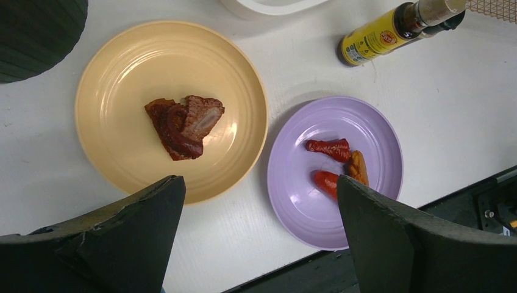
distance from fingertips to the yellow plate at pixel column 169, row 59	9 inches
